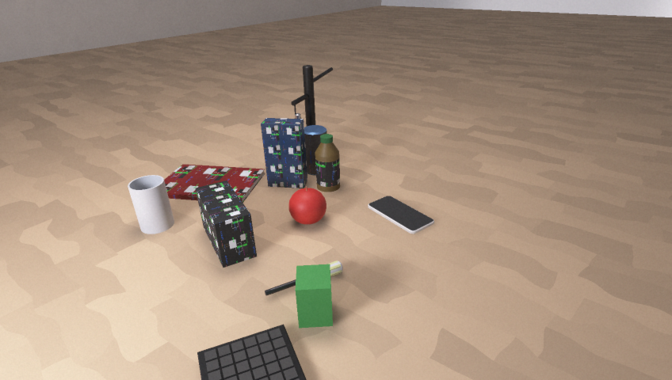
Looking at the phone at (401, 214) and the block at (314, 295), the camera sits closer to the block.
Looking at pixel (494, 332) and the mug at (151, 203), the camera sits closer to pixel (494, 332).
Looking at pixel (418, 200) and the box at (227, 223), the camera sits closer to the box at (227, 223).
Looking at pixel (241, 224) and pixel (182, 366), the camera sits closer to pixel (182, 366).
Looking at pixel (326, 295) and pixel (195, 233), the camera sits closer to pixel (326, 295).
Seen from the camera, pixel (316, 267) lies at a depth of 65.7 cm.
